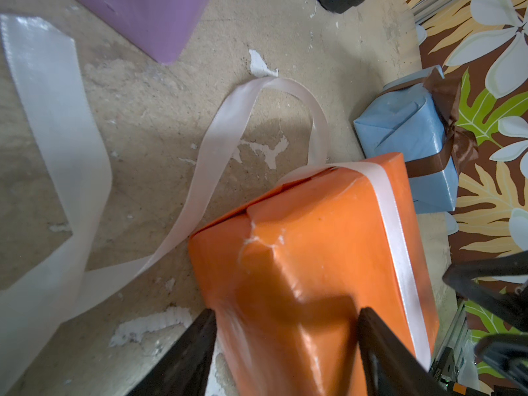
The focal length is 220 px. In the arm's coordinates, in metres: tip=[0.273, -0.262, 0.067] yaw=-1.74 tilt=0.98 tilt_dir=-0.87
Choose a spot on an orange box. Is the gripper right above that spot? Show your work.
Orange box: at (292, 263)
Spot straight below the gripper: (290, 321)
Error right in the image ≈ -0.018 m
Error up in the image ≈ 0.024 m
Image right, in the arm's axes = (cos(yaw), sin(yaw)) = (cos(-1.74), sin(-1.74)) = (-0.168, -0.986)
Image up, in the arm's axes = (-sin(yaw), cos(yaw)) = (0.986, -0.168)
Move = error right × image right + error up × image up = -0.018 × (-0.168, -0.986) + 0.024 × (0.986, -0.168) = (0.027, 0.014) m
Goal = tip + move = (0.273, -0.262) + (0.027, 0.014) = (0.300, -0.248) m
Distance to move = √(0.027² + 0.014²) = 0.030 m
Lined up (within 0.02 m)? 0.030 ≥ 0.02, so no
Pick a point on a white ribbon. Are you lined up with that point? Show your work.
White ribbon: at (42, 312)
Spot straight below the gripper: (290, 321)
Error right in the image ≈ -0.077 m
Error up in the image ≈ 0.006 m
Image right, in the arm's axes = (cos(yaw), sin(yaw)) = (cos(-1.74), sin(-1.74)) = (-0.168, -0.986)
Image up, in the arm's axes = (-sin(yaw), cos(yaw)) = (0.986, -0.168)
Move = error right × image right + error up × image up = -0.077 × (-0.168, -0.986) + 0.006 × (0.986, -0.168) = (0.019, 0.075) m
Goal = tip + move = (0.273, -0.262) + (0.019, 0.075) = (0.292, -0.187) m
Distance to move = √(0.019² + 0.075²) = 0.077 m
Lined up (within 0.02 m)? 0.077 ≥ 0.02, so no
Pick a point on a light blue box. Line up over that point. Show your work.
Light blue box: at (398, 125)
Spot straight below the gripper: (290, 321)
Error right in the image ≈ 0.162 m
Error up in the image ≈ 0.147 m
Image right, in the arm's axes = (cos(yaw), sin(yaw)) = (cos(-1.74), sin(-1.74)) = (-0.168, -0.986)
Image up, in the arm's axes = (-sin(yaw), cos(yaw)) = (0.986, -0.168)
Move = error right × image right + error up × image up = 0.162 × (-0.168, -0.986) + 0.147 × (0.986, -0.168) = (0.118, -0.184) m
Goal = tip + move = (0.273, -0.262) + (0.118, -0.184) = (0.391, -0.446) m
Distance to move = √(0.118² + (-0.184)²) = 0.219 m
Lined up to begin with (within 0.02 m)? 0.219 ≥ 0.02, so no
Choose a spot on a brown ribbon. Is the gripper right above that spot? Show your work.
Brown ribbon: at (444, 88)
Spot straight below the gripper: (290, 321)
Error right in the image ≈ 0.171 m
Error up in the image ≈ 0.171 m
Image right, in the arm's axes = (cos(yaw), sin(yaw)) = (cos(-1.74), sin(-1.74)) = (-0.168, -0.986)
Image up, in the arm's axes = (-sin(yaw), cos(yaw)) = (0.986, -0.168)
Move = error right × image right + error up × image up = 0.171 × (-0.168, -0.986) + 0.171 × (0.986, -0.168) = (0.140, -0.197) m
Goal = tip + move = (0.273, -0.262) + (0.140, -0.197) = (0.413, -0.459) m
Distance to move = √(0.140² + (-0.197)²) = 0.242 m
Lined up (within 0.02 m)? 0.242 ≥ 0.02, so no
